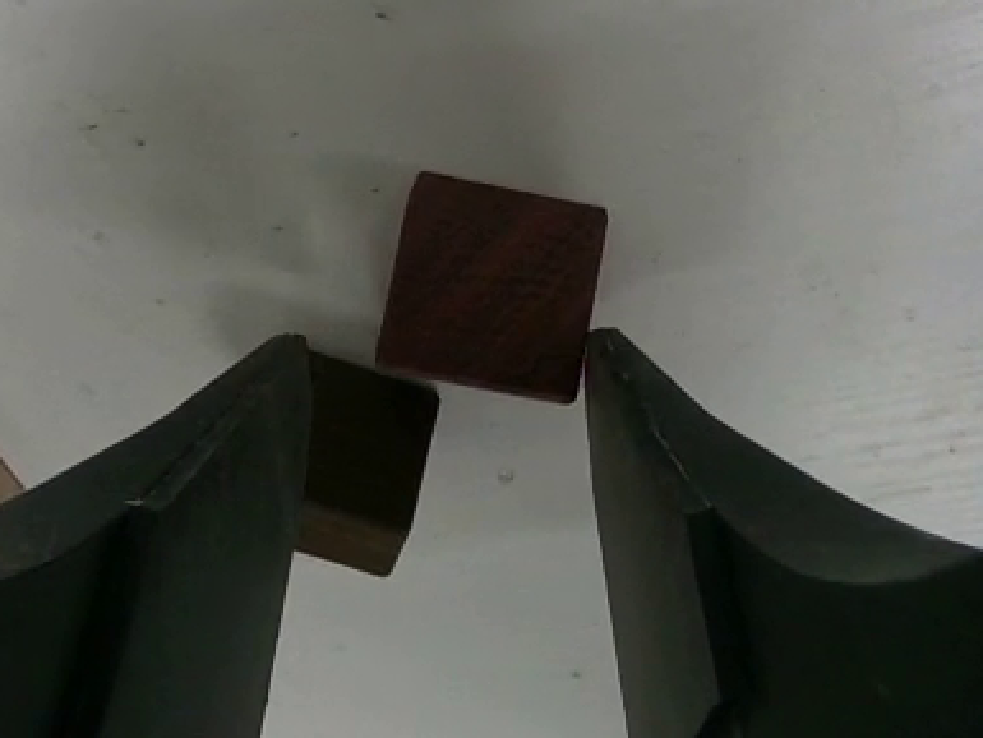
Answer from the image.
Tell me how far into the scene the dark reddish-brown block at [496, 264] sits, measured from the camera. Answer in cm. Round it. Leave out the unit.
14
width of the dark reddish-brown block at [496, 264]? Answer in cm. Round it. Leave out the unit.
3
